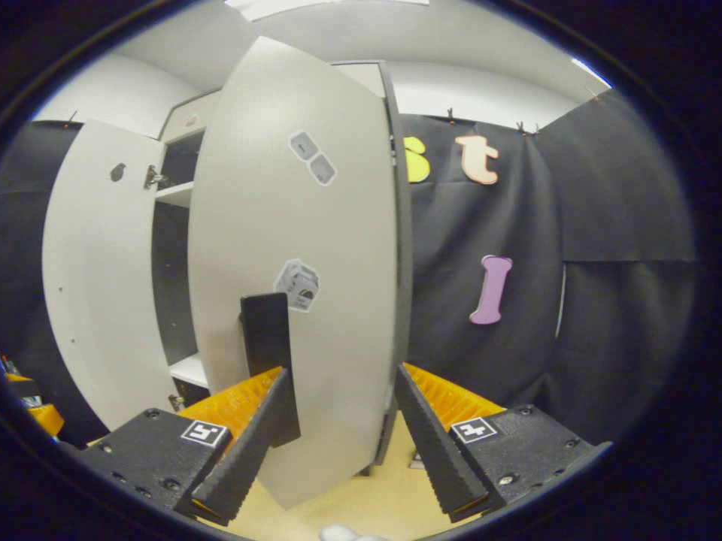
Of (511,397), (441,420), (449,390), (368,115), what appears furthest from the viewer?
(511,397)

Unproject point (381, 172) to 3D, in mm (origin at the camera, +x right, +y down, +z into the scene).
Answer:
(31, -152, 300)

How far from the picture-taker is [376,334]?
0.307 metres

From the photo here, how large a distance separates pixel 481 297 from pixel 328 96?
852mm

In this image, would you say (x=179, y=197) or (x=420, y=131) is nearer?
(x=179, y=197)

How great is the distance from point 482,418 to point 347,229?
252mm

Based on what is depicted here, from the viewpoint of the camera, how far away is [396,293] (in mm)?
319

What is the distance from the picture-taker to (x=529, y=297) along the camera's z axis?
0.777 m

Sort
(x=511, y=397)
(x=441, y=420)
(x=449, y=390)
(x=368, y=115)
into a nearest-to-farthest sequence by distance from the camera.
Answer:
(x=441, y=420) < (x=449, y=390) < (x=368, y=115) < (x=511, y=397)

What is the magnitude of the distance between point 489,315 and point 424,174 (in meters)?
0.665

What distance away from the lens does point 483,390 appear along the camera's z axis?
802 mm

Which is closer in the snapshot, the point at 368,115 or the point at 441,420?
the point at 441,420

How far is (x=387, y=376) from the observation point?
1.053 feet

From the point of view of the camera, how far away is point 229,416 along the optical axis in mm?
74

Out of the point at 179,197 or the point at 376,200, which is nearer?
the point at 376,200

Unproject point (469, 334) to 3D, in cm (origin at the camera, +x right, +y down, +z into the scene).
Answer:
(42.6, 27.4, 82.2)

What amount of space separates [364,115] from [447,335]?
2.736 feet

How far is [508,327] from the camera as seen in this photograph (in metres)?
0.795

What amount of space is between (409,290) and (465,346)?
674mm

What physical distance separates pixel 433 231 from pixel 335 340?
2.274ft

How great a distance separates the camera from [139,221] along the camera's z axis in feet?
0.987

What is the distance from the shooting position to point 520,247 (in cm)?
79.2

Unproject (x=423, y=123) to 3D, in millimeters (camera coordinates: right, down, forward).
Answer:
(314, -766, 877)
